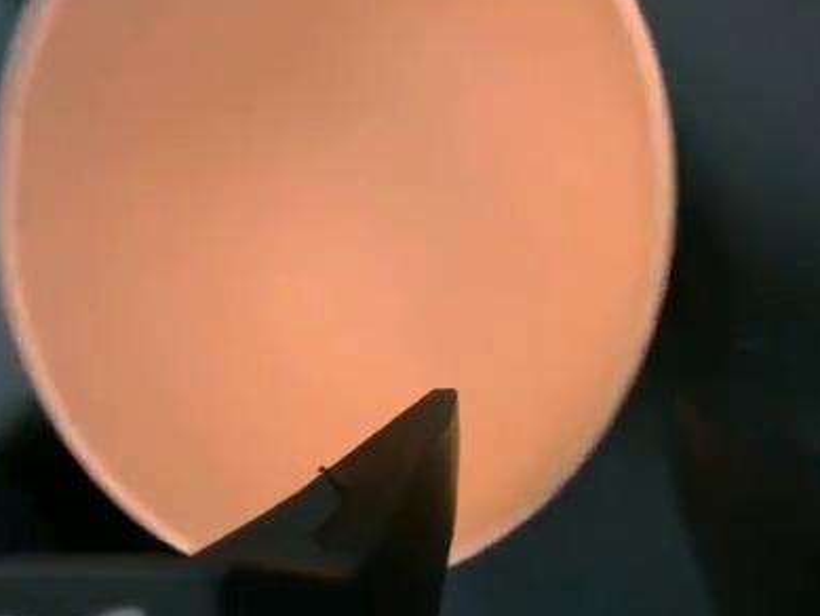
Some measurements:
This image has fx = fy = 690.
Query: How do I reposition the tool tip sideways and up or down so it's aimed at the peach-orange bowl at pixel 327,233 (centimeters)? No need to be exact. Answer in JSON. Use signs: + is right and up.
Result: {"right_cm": -6, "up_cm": 1}
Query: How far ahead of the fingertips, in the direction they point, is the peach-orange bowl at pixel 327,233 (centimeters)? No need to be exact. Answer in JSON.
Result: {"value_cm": 8}
